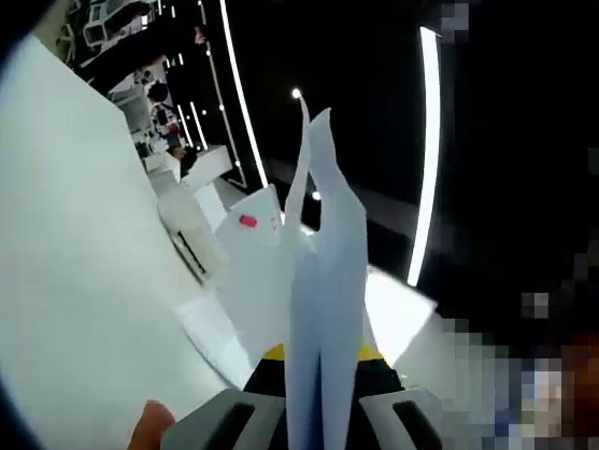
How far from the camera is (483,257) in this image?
1.838 m

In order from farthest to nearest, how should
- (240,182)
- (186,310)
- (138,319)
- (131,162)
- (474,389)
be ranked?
(240,182) → (474,389) → (131,162) → (186,310) → (138,319)

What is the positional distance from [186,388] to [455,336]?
2.928 meters

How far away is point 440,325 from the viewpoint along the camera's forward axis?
2164 mm

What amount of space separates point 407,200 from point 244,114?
3.187m

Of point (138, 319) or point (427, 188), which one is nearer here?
point (138, 319)

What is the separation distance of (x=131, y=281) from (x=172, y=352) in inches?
3.22

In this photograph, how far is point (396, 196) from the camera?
8.193ft

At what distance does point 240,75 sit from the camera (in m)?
3.367

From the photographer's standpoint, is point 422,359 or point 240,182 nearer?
point 422,359

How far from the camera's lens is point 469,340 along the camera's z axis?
1882mm

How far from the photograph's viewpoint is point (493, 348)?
1660 millimetres

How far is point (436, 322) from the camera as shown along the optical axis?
2220 mm

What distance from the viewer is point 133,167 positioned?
1.744 feet

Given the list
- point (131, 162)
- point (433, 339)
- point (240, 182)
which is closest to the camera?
point (131, 162)

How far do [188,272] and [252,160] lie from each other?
4.419 meters

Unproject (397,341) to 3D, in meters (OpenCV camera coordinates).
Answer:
(1.093, 1.323, 2.153)

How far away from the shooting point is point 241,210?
1.249 meters

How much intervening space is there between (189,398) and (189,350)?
0.330 ft

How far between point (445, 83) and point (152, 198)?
227.9 centimetres

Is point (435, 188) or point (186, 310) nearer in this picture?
point (186, 310)

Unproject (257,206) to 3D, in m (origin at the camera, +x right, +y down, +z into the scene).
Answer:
(-0.246, -0.110, 1.312)

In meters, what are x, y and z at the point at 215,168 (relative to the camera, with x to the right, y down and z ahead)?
(-2.125, -1.425, 5.332)
